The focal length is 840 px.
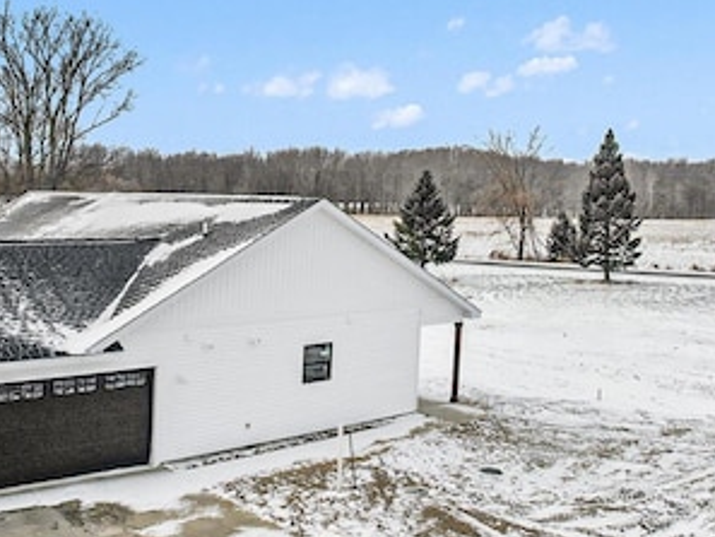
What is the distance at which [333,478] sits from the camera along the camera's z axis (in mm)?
12761

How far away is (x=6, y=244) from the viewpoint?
14.4 meters

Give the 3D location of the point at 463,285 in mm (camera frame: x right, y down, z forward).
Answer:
(4807, 739, 37750)

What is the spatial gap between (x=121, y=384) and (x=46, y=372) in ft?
3.89

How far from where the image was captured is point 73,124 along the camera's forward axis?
42.0 m

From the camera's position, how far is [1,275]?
1364 cm

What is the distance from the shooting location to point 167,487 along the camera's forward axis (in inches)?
483

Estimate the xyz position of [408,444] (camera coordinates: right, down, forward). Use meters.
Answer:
(0.89, 2.99, 14.53)

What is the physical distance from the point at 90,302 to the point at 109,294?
364 millimetres

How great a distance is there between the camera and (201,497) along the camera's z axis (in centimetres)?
1191

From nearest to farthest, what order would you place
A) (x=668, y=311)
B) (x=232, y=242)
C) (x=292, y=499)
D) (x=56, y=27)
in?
(x=292, y=499) → (x=232, y=242) → (x=668, y=311) → (x=56, y=27)

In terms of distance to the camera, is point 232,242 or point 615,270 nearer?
point 232,242

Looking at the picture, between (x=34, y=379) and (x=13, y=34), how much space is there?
3310cm

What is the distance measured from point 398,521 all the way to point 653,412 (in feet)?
26.5

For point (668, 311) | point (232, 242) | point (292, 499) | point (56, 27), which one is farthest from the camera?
point (56, 27)

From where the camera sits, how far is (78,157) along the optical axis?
46.3 meters

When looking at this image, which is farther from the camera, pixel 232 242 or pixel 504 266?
pixel 504 266

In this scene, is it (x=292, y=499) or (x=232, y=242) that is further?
(x=232, y=242)

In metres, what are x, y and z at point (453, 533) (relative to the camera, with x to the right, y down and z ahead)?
(1.23, 3.33, 10.74)

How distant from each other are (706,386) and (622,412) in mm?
3659

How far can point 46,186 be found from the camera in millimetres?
41565

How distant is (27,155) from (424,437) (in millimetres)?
31836

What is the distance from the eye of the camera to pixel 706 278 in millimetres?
40351
